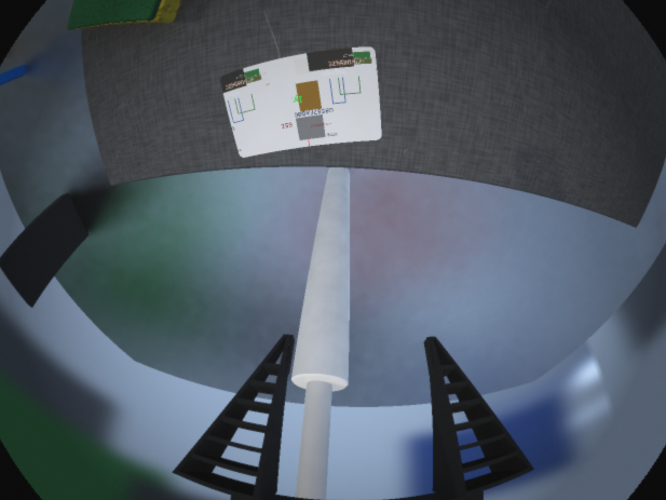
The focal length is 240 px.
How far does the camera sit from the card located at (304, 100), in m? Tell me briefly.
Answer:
Depth: 0.11 m.
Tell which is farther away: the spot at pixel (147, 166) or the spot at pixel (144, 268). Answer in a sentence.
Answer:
The spot at pixel (144, 268) lies farther out.
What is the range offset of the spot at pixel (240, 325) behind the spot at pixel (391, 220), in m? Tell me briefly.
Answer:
Estimated 0.72 m.
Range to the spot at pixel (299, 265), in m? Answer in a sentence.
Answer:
I'd say 1.31 m.
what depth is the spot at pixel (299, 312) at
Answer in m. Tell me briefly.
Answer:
Somewhere near 1.61 m.
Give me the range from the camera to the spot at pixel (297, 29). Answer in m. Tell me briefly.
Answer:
About 0.08 m.
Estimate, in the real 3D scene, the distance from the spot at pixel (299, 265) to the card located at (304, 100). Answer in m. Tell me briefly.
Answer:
approx 1.22 m
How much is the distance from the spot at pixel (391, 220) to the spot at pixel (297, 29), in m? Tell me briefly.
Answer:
Approximately 1.05 m.
